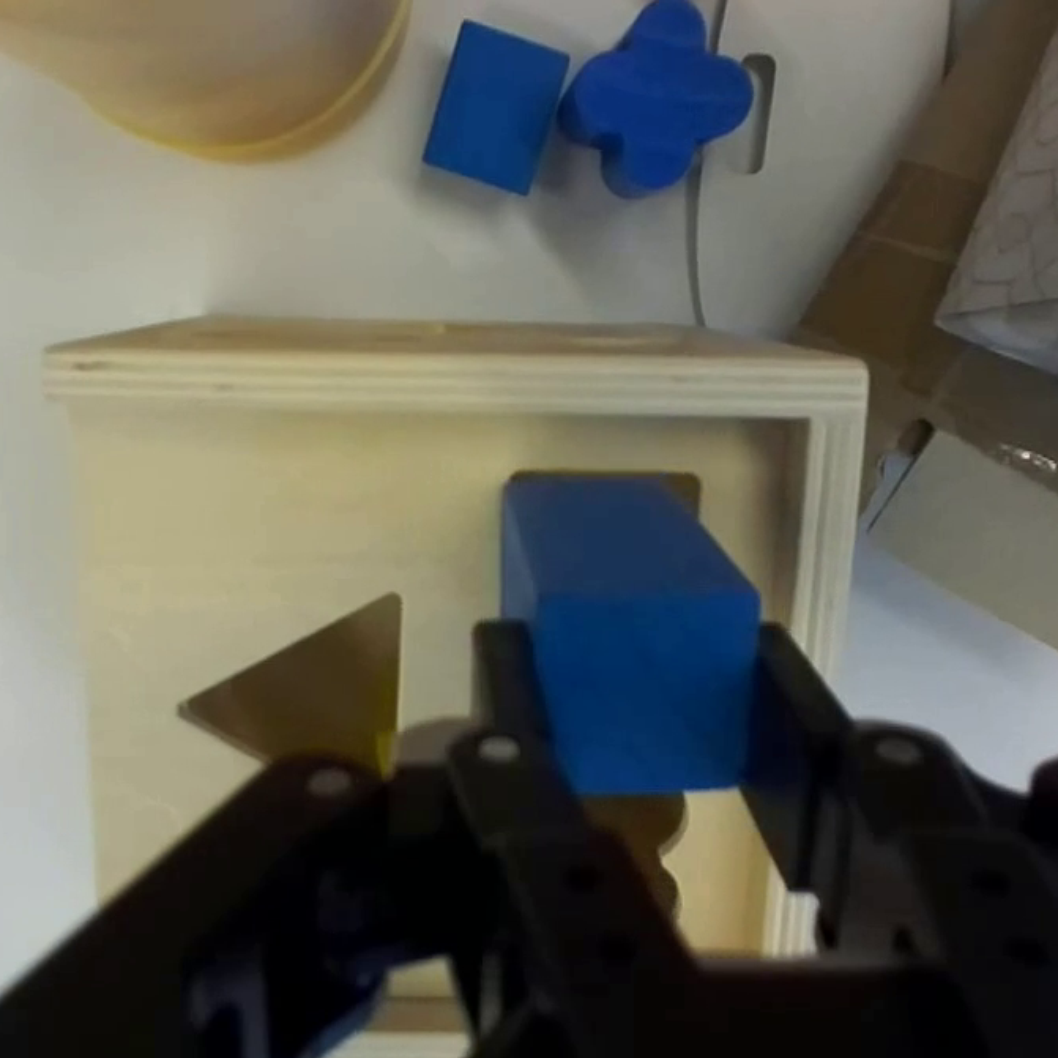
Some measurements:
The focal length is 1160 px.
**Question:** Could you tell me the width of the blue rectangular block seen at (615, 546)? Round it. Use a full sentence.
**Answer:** To grasp the blue rectangular block seen at (615, 546), the gripper must open about 3 centimetres.

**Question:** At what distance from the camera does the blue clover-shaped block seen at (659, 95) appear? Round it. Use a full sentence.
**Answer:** The blue clover-shaped block seen at (659, 95) appears at a camera distance of 28 centimetres.

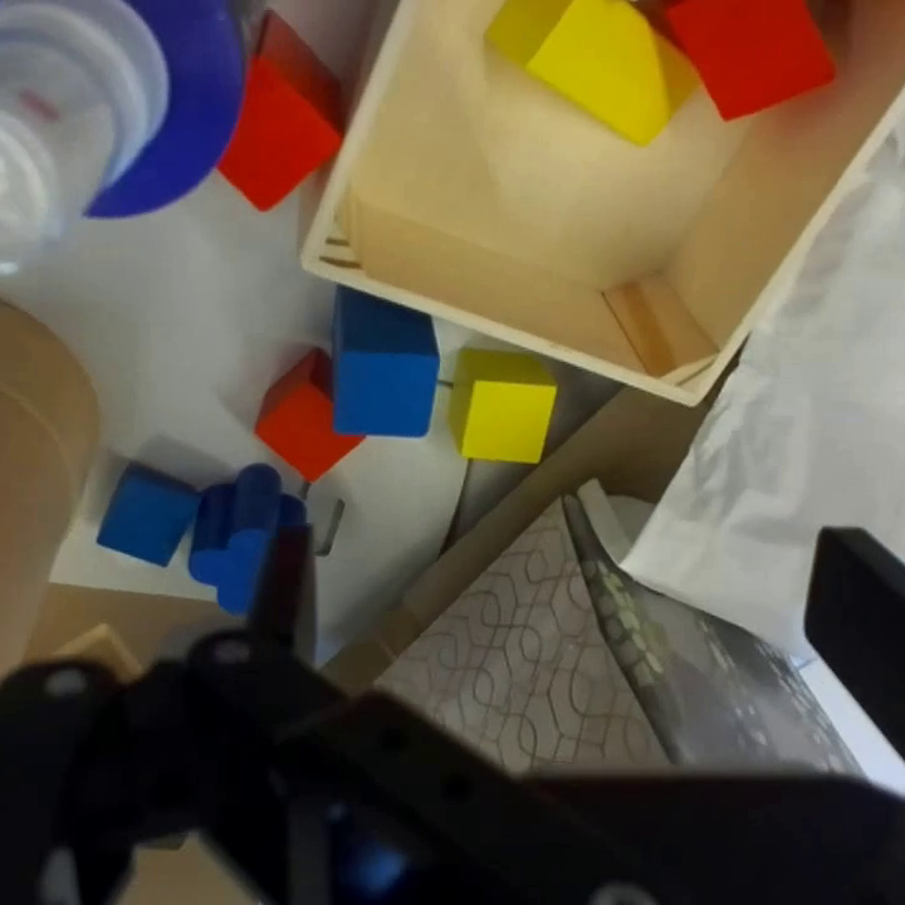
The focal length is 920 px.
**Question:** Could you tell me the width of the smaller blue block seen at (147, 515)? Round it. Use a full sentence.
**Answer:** To grasp the smaller blue block seen at (147, 515), the gripper must open about 3 centimetres.

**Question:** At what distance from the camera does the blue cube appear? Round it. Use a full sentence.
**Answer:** The blue cube appears at a camera distance of 27 centimetres.

